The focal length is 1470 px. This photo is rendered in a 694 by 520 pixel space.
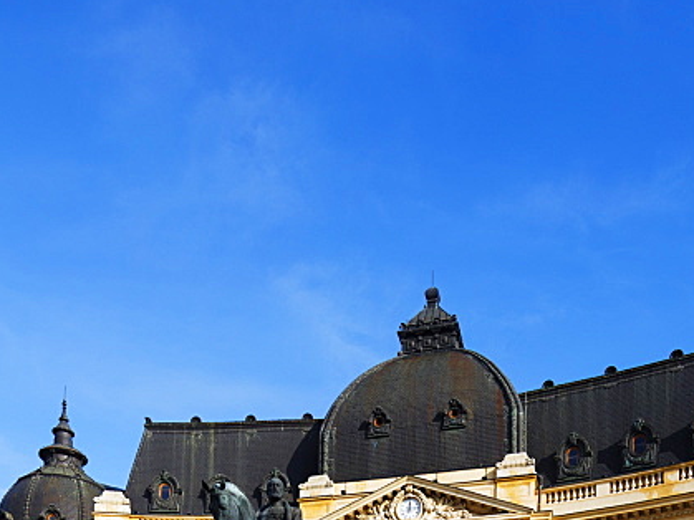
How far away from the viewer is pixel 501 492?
2837 inches

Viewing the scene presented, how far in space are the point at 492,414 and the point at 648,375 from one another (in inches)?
322

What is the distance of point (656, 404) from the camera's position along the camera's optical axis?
72171 mm

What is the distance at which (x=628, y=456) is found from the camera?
70.9 metres

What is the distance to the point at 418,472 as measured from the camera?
7611 centimetres

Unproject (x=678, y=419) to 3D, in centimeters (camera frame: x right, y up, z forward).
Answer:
(1602, -775, 7075)

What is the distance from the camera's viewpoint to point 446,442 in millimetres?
76025

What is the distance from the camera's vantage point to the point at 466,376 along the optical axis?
256 ft

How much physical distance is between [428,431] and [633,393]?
1094 cm

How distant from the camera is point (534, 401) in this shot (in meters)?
78.0

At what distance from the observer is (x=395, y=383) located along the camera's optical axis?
7960cm

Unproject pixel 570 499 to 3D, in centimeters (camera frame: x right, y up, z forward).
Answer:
(1095, -1173, 7136)

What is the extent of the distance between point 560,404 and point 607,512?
899 centimetres

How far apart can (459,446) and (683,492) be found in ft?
43.0

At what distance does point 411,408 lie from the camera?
256 ft

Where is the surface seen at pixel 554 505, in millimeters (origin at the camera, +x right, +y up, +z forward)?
(10173, -12095, 71588)
